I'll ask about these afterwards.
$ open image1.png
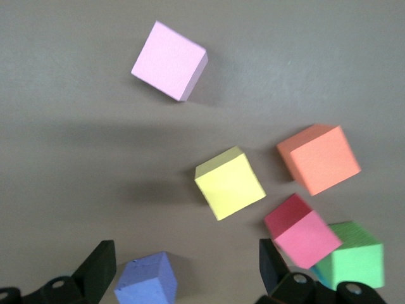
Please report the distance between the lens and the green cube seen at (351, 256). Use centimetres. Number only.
30.0
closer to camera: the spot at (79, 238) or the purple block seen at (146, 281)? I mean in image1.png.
purple block seen at (146, 281)
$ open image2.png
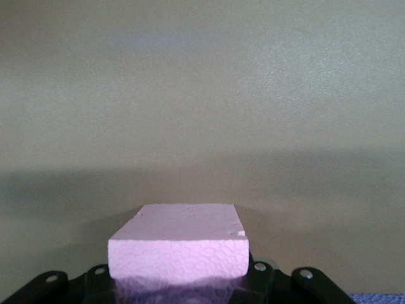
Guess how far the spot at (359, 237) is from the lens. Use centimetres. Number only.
17.4
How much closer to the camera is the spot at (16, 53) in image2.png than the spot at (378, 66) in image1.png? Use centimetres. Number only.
15.2
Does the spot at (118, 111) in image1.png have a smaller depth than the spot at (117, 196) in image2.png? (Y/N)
N
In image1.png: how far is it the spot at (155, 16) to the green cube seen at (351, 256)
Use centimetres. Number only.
38.7
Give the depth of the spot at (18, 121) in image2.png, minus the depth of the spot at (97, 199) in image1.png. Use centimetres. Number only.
-19.5
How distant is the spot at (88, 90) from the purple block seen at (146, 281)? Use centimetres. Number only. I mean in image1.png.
26.2
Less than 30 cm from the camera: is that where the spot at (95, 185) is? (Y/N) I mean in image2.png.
Y
